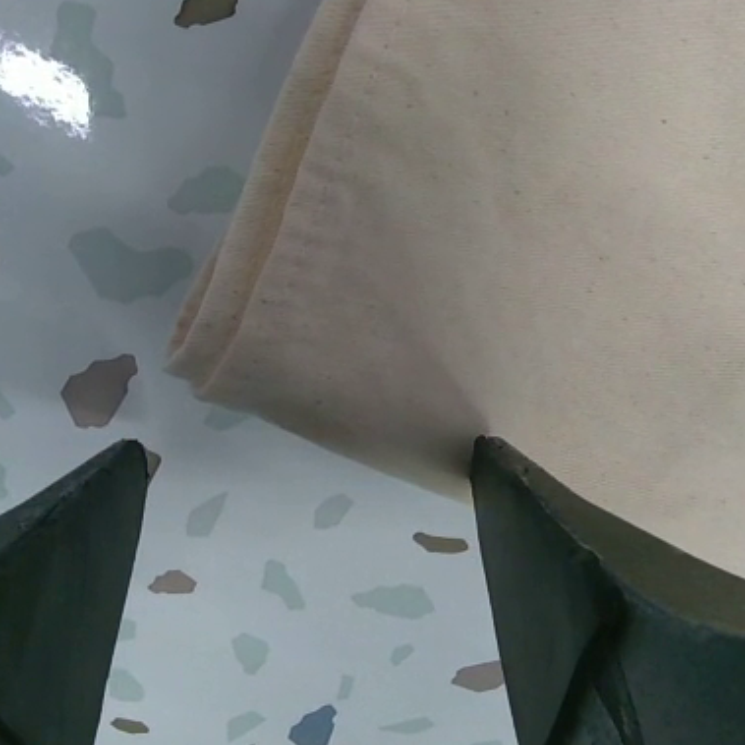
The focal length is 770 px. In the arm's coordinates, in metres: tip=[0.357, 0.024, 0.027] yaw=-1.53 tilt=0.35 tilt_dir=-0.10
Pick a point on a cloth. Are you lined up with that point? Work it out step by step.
Cloth: pixel (608, 189)
Spot straight below the gripper: (309, 416)
Offset right in the picture ≈ 0.054 m
Offset up in the picture ≈ 0.048 m
Picture right, in the arm's axes = (cos(yaw), sin(yaw)) = (cos(-1.53), sin(-1.53)) = (0.041, -0.999)
Picture up, in the arm's axes = (-sin(yaw), cos(yaw)) = (0.999, 0.041)
Move = offset right × picture right + offset up × picture up = 0.054 × (0.041, -0.999) + 0.048 × (0.999, 0.041) = (0.050, -0.052) m
New position = tip + move = (0.357, 0.024) + (0.050, -0.052) = (0.407, -0.028) m
Length of the move = √(0.050² + (-0.052)²) = 0.072 m
Lined up (within 0.02 m)? 0.072 ≥ 0.02, so no
